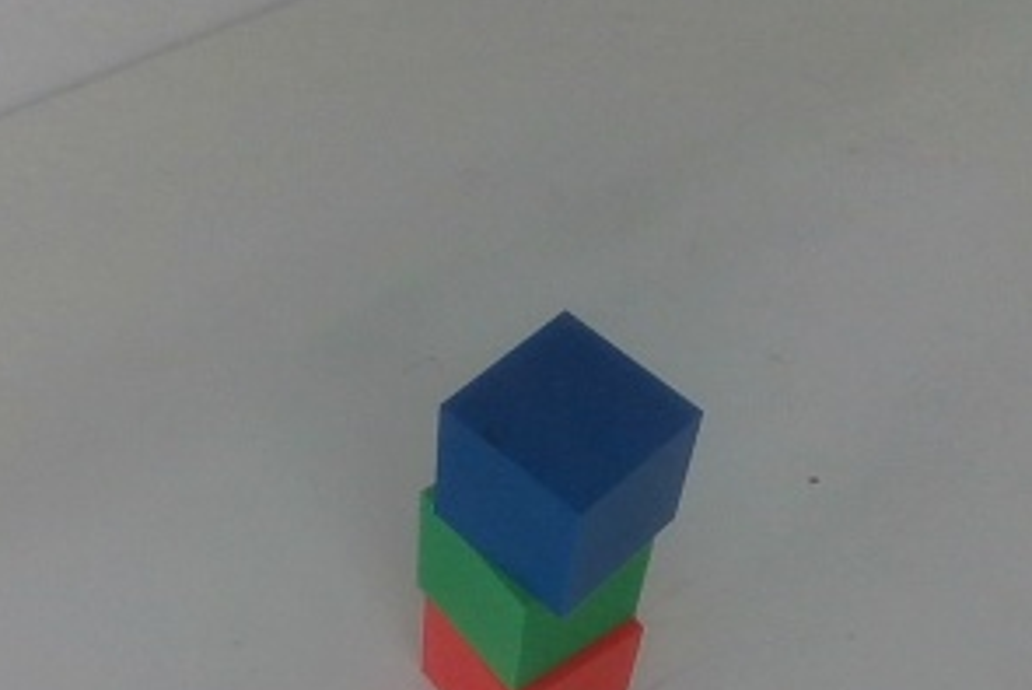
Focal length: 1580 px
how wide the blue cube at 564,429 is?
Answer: 69 millimeters
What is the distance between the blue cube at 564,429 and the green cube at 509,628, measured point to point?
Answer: 70 millimeters
